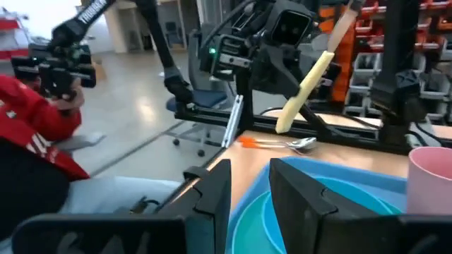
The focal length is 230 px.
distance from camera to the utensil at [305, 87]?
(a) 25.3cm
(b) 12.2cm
a
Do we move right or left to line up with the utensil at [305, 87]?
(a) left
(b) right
b
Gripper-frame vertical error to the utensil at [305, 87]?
Up: 0.9cm.
